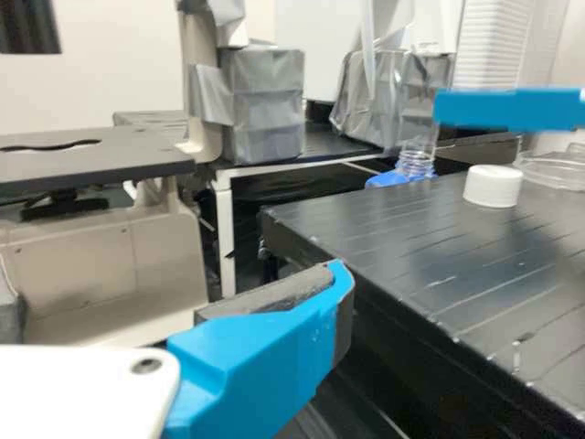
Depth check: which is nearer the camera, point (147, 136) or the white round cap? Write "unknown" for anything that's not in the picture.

Of point (147, 136) and the white round cap, the lower depth value goes to the white round cap.

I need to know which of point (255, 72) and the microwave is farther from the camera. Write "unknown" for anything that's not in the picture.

unknown

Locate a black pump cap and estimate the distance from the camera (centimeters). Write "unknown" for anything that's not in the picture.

unknown

